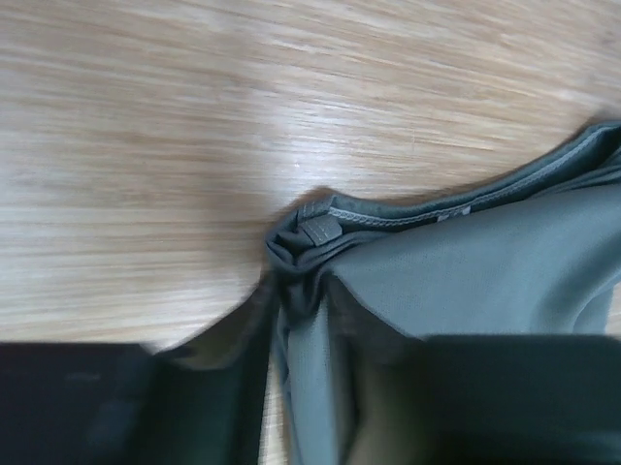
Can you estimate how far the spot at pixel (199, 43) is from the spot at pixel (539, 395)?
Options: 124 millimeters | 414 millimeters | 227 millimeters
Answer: 124 millimeters
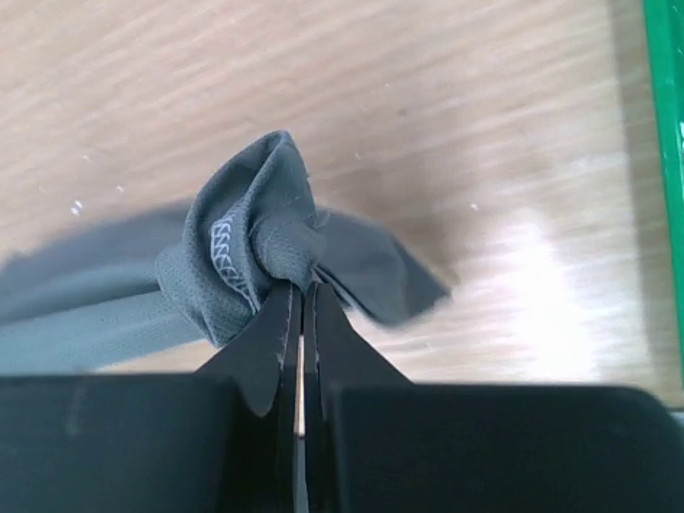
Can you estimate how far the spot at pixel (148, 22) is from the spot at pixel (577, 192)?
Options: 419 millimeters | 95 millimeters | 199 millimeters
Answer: 419 millimeters
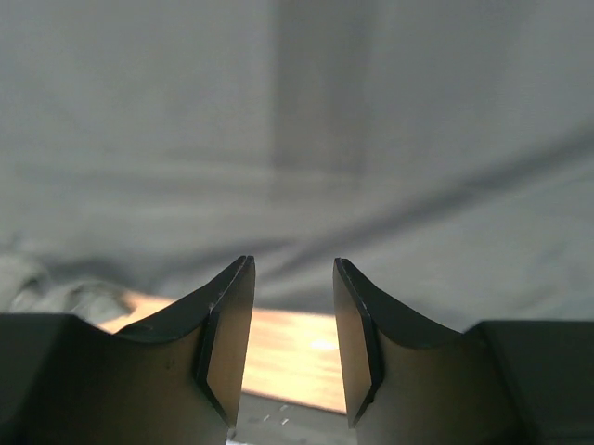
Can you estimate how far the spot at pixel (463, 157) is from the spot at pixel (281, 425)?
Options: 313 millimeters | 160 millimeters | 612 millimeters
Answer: 313 millimeters
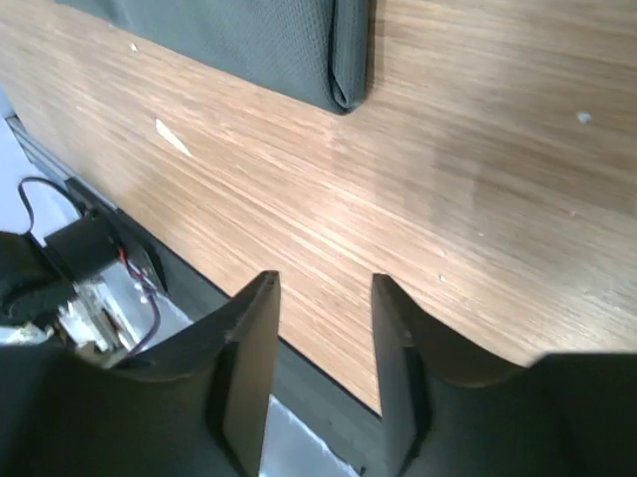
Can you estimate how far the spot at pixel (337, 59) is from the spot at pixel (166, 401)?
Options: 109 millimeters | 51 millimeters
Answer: 109 millimeters
